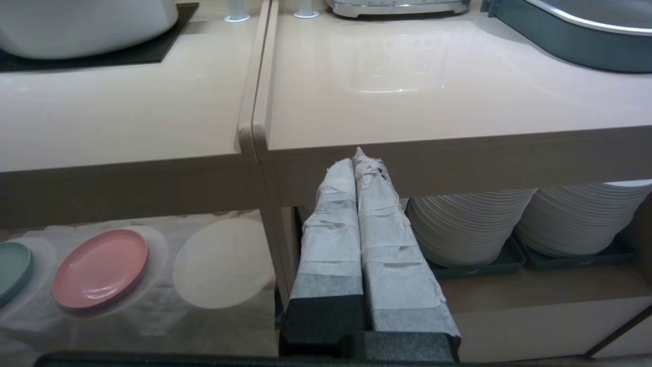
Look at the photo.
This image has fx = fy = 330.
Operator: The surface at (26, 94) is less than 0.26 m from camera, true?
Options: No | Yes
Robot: No
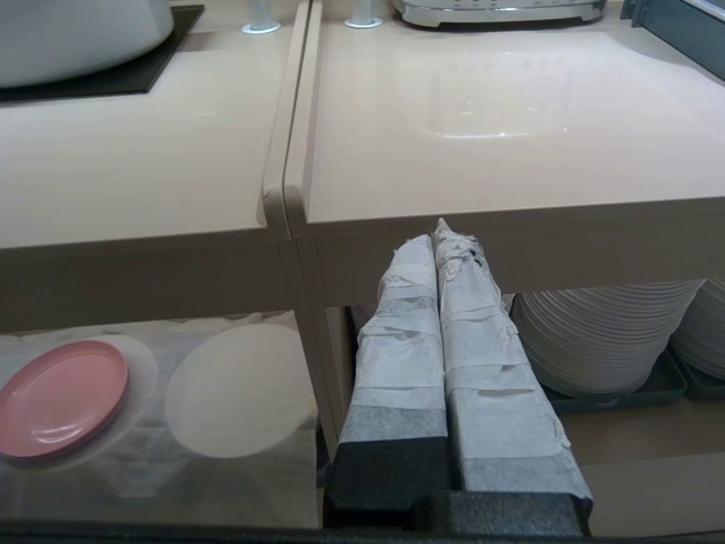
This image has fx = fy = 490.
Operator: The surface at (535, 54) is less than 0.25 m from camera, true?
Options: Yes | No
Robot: No
